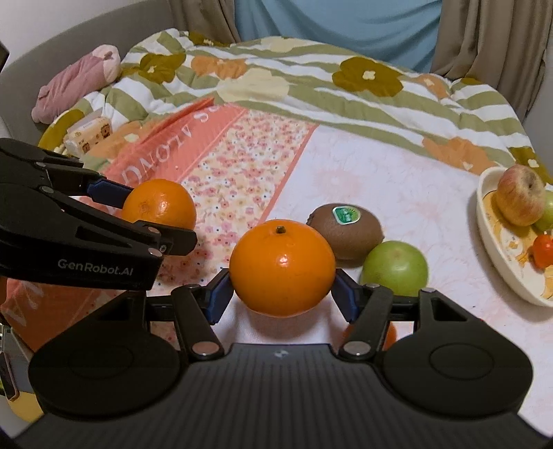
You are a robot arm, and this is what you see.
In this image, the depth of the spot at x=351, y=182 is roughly 272 millimetres.
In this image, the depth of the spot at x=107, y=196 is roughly 160 millimetres.
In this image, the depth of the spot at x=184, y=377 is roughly 44 millimetres.
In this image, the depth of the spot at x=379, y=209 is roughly 248 millimetres.
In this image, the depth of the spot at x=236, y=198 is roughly 259 millimetres.
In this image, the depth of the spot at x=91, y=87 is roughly 658 millimetres.
